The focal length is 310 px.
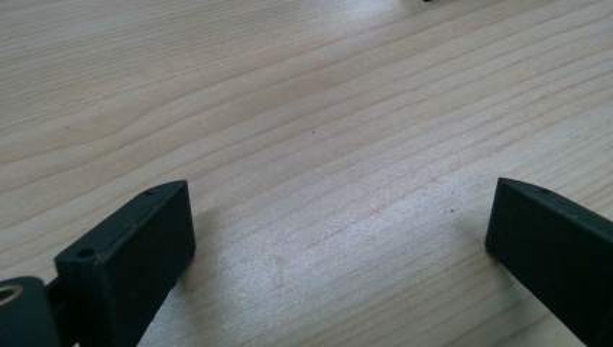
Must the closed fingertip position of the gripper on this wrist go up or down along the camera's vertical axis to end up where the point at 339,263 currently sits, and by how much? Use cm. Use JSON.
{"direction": "down", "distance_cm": 2.9}

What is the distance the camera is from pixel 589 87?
16.7cm

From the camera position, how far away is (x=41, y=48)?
0.183 m

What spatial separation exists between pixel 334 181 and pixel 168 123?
0.290 ft

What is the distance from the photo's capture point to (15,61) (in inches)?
7.01

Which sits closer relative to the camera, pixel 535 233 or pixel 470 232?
pixel 535 233

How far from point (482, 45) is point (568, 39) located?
0.052 metres

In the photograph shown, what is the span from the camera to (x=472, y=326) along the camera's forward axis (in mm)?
115

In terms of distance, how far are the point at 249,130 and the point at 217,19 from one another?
8.7 cm

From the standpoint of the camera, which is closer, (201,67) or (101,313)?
(101,313)

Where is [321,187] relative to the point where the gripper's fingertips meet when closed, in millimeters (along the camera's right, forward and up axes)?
(-3, 28, 1)

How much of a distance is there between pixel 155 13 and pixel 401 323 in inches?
8.57

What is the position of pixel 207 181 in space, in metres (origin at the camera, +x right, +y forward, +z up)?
(-0.045, 0.143, -0.003)

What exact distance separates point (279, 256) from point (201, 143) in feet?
0.221

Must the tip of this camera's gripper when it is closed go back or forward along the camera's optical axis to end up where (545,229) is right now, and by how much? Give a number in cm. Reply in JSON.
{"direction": "back", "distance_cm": 3.4}

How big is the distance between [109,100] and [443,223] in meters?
0.176

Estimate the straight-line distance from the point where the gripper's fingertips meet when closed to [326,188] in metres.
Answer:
0.027

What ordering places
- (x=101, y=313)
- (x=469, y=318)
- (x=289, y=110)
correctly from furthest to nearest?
(x=289, y=110) > (x=469, y=318) > (x=101, y=313)

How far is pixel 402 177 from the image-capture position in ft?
0.471

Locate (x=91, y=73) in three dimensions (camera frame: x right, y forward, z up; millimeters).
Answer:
(-120, 174, 56)

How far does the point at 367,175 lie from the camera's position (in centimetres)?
14.4

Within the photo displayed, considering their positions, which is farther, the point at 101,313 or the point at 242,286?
the point at 242,286

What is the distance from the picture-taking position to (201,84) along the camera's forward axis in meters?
0.169

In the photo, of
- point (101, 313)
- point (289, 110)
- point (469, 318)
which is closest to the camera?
point (101, 313)

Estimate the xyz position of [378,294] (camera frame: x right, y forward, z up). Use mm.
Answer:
(27, 121, -46)

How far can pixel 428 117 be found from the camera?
0.520 feet

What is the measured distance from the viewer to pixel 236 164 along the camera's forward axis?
5.79 inches
